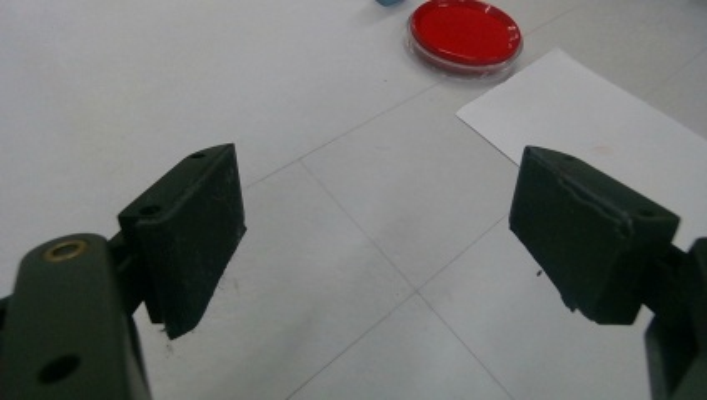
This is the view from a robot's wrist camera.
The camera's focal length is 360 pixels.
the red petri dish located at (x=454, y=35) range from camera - 9.7 inches.
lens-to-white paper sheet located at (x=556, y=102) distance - 9.1 inches.
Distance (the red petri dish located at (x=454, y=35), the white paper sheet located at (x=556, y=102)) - 3.2 inches.
